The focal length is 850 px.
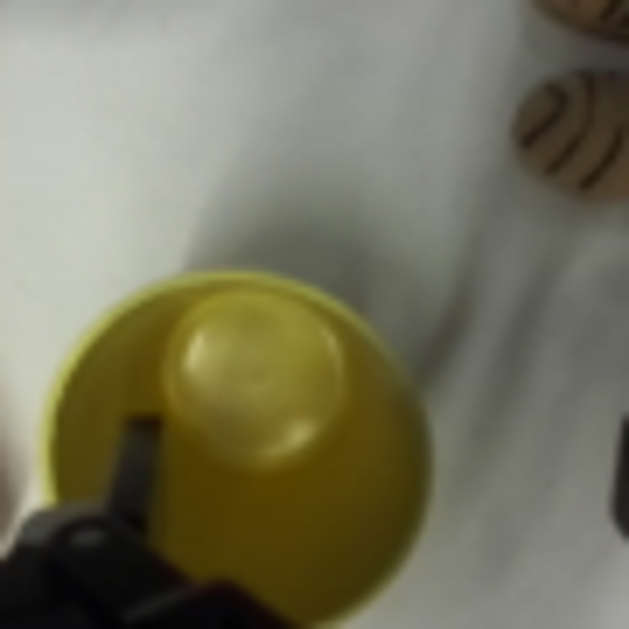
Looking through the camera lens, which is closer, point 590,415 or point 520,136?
point 520,136

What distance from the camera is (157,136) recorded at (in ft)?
0.779

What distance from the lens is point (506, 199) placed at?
23.8cm

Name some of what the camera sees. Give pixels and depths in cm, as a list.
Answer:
- worktop (164, 59): 23.4 cm

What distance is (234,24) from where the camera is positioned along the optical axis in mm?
233

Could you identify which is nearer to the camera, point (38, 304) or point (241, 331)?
point (241, 331)

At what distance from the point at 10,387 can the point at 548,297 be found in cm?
15.9

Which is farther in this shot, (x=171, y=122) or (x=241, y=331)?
(x=171, y=122)

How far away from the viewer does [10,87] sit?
23.6 centimetres

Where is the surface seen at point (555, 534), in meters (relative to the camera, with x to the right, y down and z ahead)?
(0.069, 0.064, 0.251)

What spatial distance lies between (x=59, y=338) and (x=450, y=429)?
118 mm

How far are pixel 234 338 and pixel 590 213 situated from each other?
0.341 feet

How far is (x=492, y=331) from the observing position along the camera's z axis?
0.243 metres

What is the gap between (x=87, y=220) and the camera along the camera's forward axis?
0.241m

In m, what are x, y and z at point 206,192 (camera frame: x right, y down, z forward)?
(-0.031, -0.035, 0.239)

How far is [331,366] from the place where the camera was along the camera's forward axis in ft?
0.710

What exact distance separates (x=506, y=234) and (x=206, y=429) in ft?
0.324

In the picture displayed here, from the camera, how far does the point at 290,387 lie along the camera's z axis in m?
0.219
